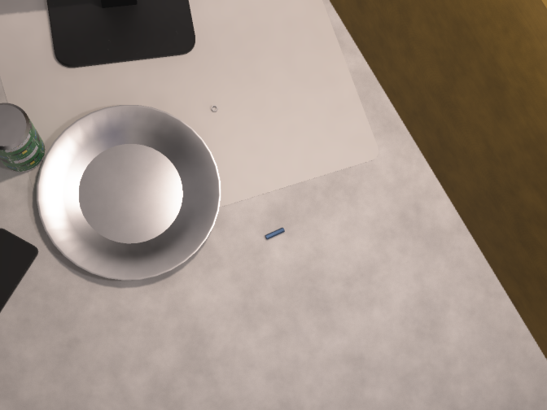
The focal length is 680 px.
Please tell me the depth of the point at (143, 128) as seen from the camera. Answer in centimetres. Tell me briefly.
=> Roughly 105 cm.
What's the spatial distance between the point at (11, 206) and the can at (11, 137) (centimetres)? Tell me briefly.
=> Best guess: 14 cm.
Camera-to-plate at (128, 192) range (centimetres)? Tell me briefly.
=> Approximately 103 cm.
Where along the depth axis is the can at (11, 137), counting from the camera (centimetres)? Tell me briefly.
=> That's 91 cm.
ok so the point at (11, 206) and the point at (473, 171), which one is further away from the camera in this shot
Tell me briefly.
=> It would be the point at (473, 171).
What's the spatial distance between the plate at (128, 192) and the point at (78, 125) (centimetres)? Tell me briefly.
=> Estimated: 12 cm.
